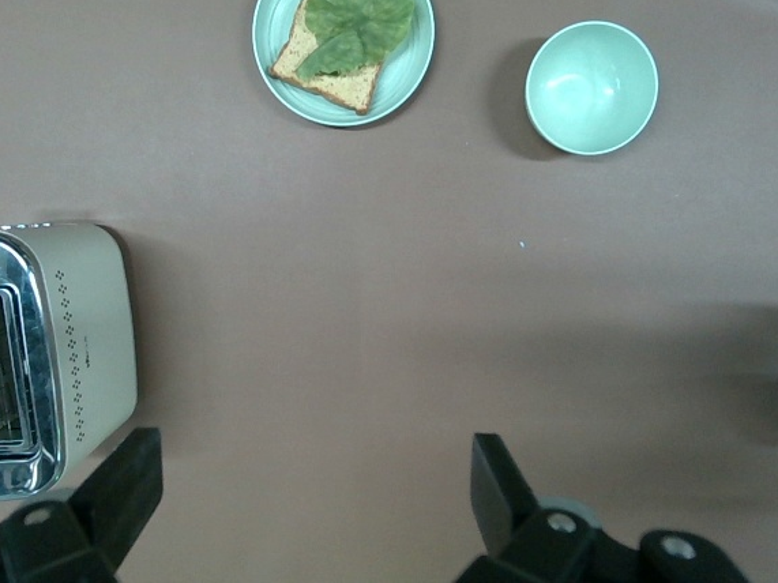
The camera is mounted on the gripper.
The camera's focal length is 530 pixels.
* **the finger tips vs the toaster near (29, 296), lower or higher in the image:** lower
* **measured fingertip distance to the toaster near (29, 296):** 40.7 centimetres
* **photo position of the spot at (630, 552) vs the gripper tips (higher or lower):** lower
